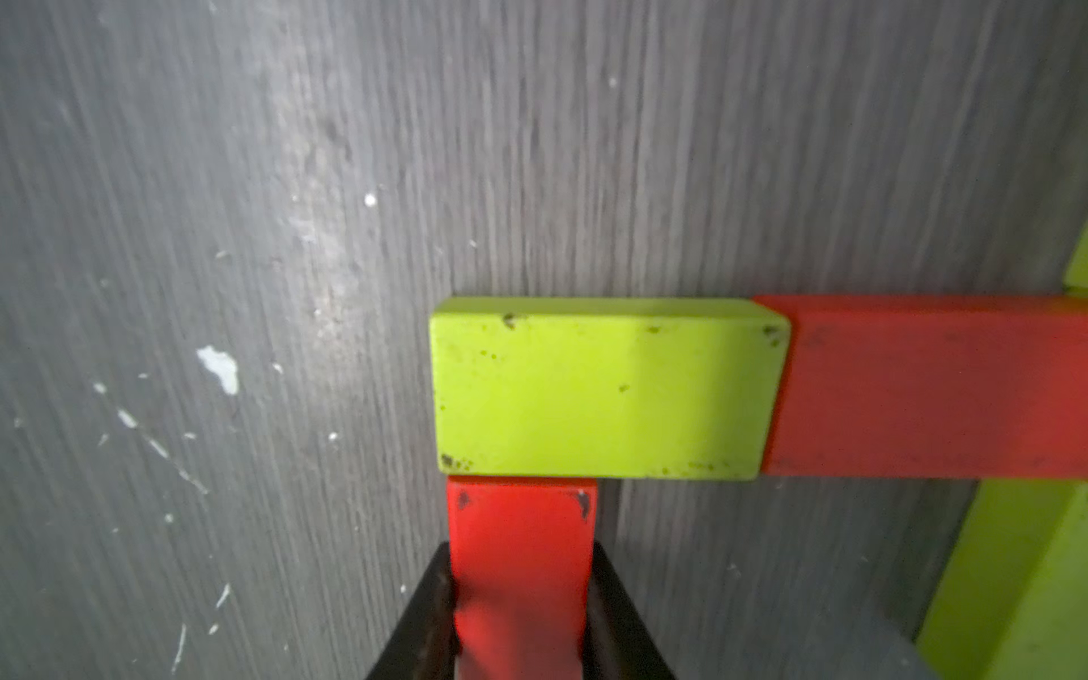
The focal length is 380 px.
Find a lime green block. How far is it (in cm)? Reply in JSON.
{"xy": [607, 389], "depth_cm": 6.3}
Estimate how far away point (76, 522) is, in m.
0.101
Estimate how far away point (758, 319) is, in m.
0.060
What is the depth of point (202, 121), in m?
0.072
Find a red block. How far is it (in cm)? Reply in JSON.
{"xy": [522, 547], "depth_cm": 7.3}
